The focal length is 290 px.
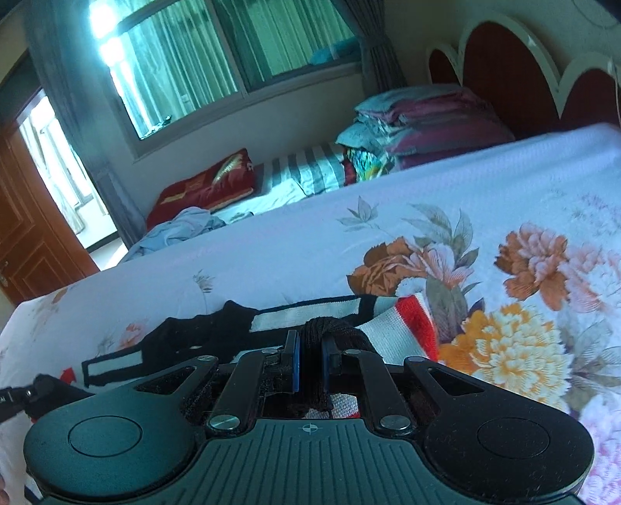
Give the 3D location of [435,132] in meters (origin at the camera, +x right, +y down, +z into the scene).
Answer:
(0.386, -0.405, 0.735)

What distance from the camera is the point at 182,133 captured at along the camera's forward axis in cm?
158.8

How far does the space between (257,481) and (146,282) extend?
1.594ft

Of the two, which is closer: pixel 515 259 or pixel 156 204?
pixel 515 259

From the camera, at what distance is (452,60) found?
1.091 metres

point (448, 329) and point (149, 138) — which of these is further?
point (149, 138)

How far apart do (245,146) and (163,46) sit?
101.7 cm

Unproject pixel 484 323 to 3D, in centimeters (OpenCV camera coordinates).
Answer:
(15.3, 4.8, 21.1)

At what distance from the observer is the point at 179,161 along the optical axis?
5.453 ft

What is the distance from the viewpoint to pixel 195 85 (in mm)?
1576

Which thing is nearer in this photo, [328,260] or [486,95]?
[328,260]

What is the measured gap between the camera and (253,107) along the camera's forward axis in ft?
5.052

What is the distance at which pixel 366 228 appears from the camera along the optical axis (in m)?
0.362

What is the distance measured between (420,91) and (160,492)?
1190 millimetres

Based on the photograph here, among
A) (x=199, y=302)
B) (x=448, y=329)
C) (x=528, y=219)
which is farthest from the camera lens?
(x=199, y=302)

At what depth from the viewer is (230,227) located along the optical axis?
48.5 cm

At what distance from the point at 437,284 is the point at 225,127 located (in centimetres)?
171.2

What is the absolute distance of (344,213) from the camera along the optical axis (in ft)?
1.319

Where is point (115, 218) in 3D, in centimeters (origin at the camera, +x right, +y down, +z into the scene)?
(-133.4, -34.5, 167.7)

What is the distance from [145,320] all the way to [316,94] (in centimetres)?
164.1

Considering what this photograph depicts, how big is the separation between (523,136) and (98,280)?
4.700 ft

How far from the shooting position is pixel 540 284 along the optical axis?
20.8 centimetres

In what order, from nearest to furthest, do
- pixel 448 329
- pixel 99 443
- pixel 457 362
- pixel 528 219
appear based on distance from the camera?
1. pixel 99 443
2. pixel 457 362
3. pixel 448 329
4. pixel 528 219
